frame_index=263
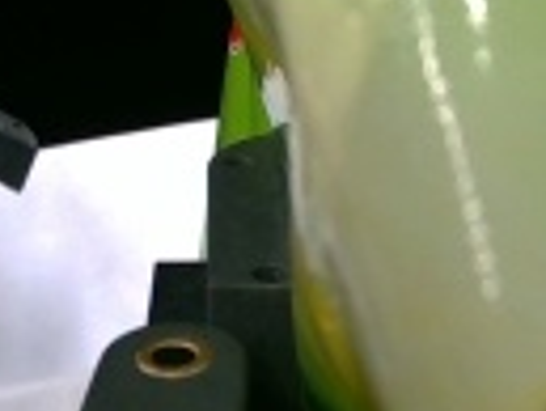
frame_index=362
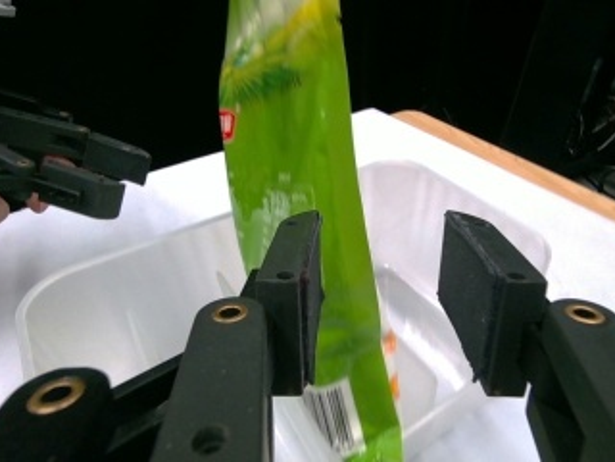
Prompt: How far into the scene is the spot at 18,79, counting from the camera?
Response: The distance between the lens and the spot at 18,79 is 75.8 cm.

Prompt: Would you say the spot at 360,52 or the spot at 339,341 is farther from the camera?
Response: Comparing the spot at 339,341 and the spot at 360,52, the more distant object is the spot at 360,52.

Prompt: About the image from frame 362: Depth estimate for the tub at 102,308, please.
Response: From where the picture was taken, the tub at 102,308 is about 22.4 cm away.

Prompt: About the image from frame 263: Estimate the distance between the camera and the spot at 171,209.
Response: From the lens, the spot at 171,209 is about 44.4 cm away.

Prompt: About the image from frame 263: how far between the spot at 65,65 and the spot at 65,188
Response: The spot at 65,188 lies at a distance from the spot at 65,65 of about 53.6 cm.

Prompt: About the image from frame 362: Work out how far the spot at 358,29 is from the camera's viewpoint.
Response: The range from the camera to the spot at 358,29 is 125.4 cm.

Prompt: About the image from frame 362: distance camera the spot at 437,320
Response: The scene depth at the spot at 437,320 is 28.4 cm.

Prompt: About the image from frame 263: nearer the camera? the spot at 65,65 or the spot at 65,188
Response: Depth-wise, of the spot at 65,65 and the spot at 65,188, the nearer is the spot at 65,188.

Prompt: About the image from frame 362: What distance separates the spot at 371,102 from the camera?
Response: The spot at 371,102 appears at a camera distance of 140.6 cm.

